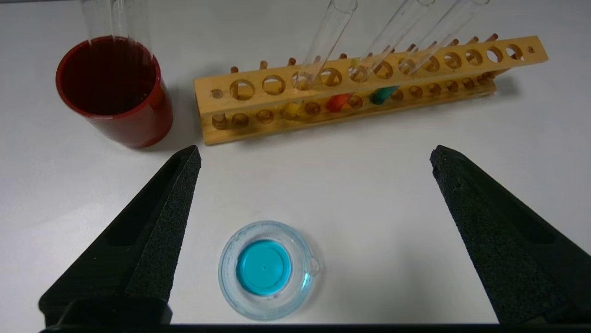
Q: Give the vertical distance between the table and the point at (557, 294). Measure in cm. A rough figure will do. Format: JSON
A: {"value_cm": 28}
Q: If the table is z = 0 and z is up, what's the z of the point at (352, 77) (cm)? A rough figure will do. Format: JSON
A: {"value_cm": 9}
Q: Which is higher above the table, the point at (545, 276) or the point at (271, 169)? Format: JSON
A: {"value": "point at (545, 276)"}
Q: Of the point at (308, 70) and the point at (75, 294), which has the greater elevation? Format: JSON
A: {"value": "point at (75, 294)"}
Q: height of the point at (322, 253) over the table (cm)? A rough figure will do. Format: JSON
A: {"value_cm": 0}
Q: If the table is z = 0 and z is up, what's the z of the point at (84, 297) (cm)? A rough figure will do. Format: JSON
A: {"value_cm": 26}
